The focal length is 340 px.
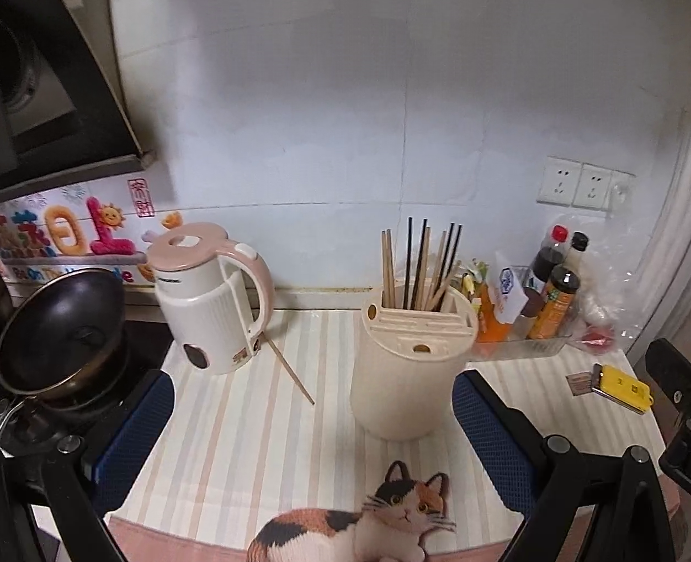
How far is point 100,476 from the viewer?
0.189ft

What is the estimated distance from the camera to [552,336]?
1.817 feet

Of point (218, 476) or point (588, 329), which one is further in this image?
point (588, 329)

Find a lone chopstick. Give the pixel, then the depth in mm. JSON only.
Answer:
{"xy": [291, 367], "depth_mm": 583}

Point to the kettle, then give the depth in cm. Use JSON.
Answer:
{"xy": [212, 301], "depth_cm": 47.2}

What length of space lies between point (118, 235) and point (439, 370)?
65.0 centimetres

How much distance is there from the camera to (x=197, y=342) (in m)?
0.504

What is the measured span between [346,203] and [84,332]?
583 millimetres

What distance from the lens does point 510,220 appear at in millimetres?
576

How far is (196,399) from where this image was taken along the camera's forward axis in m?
0.514

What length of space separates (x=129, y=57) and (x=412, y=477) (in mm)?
773

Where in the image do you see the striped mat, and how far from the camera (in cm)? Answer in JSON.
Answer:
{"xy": [242, 428], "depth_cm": 48.1}

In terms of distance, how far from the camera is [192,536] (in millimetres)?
329

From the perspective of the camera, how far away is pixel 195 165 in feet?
1.642

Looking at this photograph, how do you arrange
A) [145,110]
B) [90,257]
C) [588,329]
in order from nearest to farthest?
[145,110] < [588,329] < [90,257]

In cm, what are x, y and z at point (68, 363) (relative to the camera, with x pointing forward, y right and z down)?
(47.8, -53.3, 16.7)

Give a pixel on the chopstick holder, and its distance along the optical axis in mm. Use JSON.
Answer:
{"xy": [410, 373], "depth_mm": 358}

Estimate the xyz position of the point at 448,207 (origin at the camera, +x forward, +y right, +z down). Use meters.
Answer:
(0.562, 0.182, -0.127)

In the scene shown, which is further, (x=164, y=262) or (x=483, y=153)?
(x=483, y=153)

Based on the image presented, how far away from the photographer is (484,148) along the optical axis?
0.488m

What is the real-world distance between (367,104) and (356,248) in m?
0.262
